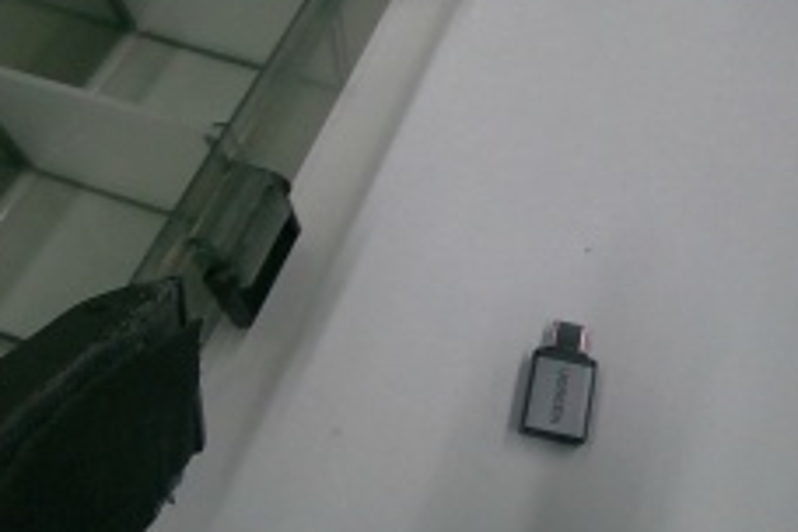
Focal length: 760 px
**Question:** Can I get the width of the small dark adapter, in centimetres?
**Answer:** 1.4

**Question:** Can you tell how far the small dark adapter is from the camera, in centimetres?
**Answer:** 16.7

